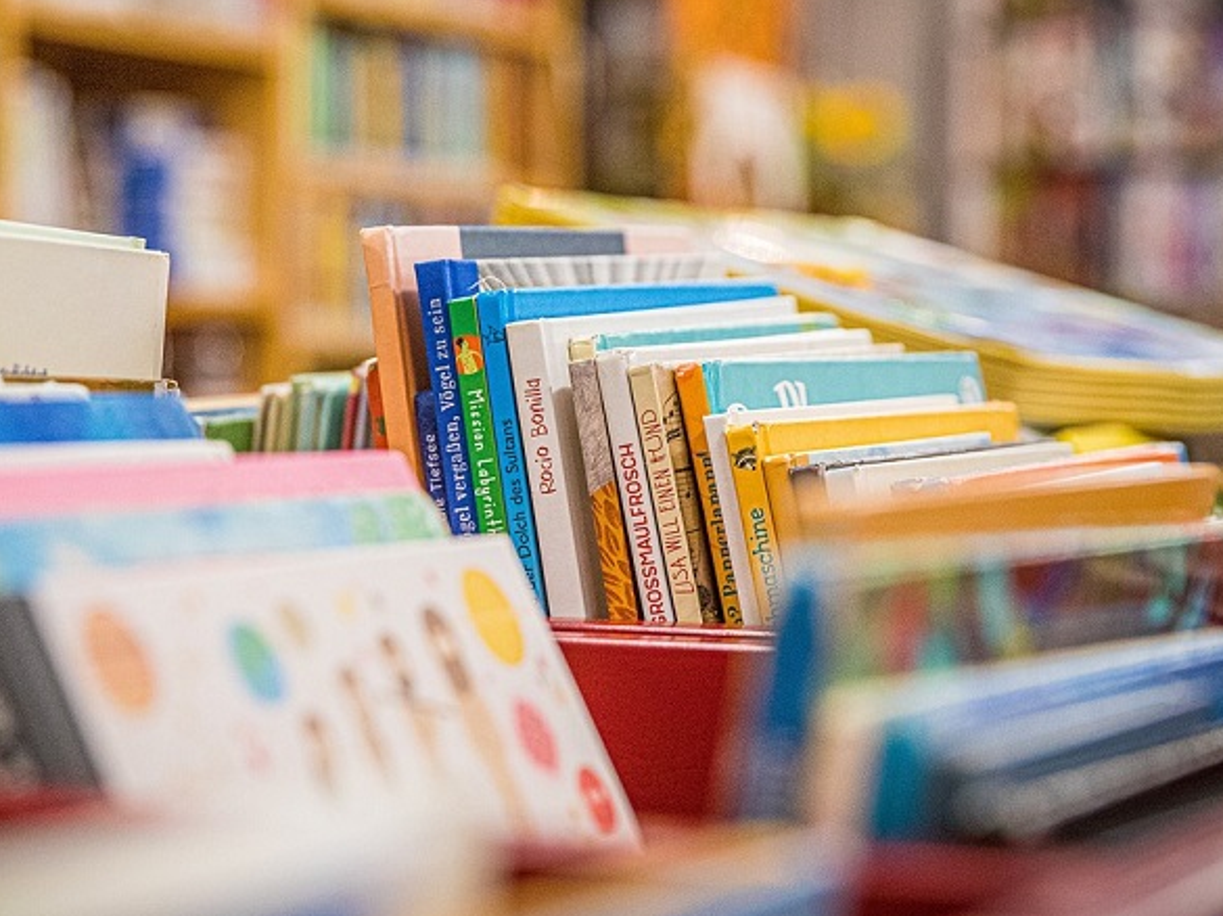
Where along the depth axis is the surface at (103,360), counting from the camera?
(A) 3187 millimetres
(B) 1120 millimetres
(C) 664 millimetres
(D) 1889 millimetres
(B) 1120 millimetres
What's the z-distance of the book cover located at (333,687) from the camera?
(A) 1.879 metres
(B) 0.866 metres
(B) 0.866 metres
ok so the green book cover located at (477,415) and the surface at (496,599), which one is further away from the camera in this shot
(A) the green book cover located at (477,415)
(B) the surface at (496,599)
(A) the green book cover located at (477,415)
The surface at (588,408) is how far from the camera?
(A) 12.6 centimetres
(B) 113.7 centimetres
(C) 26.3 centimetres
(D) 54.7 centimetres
(B) 113.7 centimetres
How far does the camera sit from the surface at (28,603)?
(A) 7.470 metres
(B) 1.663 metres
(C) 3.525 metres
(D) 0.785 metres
(D) 0.785 metres
